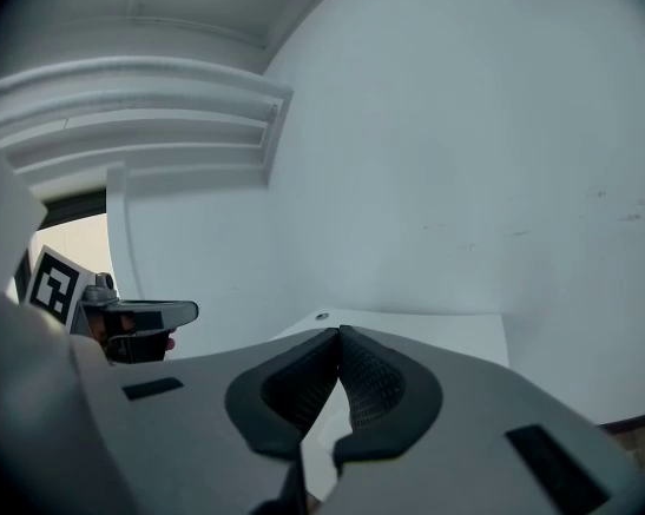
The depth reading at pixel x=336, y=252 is 86.3 centimetres.
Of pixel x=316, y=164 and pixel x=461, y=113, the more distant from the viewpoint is pixel x=316, y=164.
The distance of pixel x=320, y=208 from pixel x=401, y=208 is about 42.4 centimetres.
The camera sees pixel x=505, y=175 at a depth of 30.1 centimetres.
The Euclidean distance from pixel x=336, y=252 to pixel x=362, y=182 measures 35.9 centimetres.
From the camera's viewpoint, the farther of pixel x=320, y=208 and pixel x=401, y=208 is pixel x=320, y=208.
